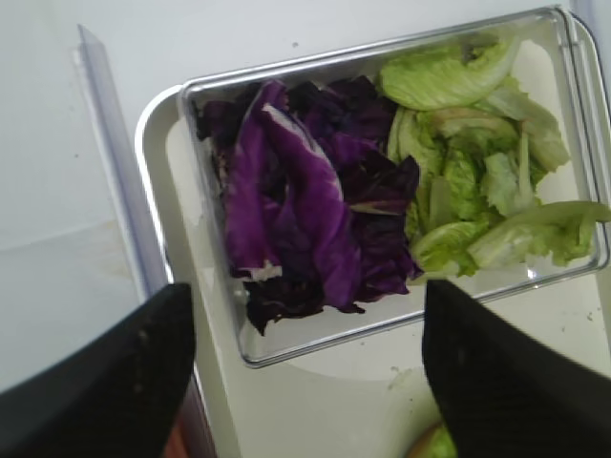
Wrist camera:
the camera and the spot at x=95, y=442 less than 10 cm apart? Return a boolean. true
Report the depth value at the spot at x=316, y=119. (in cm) The depth is 24.5 cm.
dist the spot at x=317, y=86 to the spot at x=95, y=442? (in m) Estimated: 0.210 m.
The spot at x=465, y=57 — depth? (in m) Around 0.255 m.
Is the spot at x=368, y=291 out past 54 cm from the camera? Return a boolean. false
